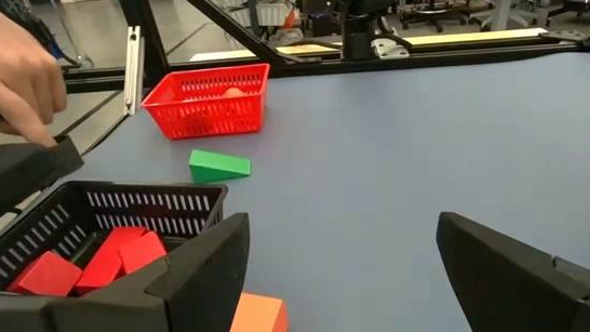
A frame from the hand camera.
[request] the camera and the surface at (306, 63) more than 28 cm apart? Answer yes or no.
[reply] yes
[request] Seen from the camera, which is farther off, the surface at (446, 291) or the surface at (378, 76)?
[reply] the surface at (378, 76)
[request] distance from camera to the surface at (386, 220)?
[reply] approx. 30.0 cm
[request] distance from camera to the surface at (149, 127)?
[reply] approx. 50.7 cm
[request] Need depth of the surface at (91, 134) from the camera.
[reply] approx. 54.2 cm
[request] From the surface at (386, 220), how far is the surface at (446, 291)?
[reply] approx. 7.9 cm
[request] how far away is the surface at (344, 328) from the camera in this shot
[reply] approx. 22.5 cm
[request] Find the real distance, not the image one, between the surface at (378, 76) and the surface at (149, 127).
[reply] approx. 36.4 cm
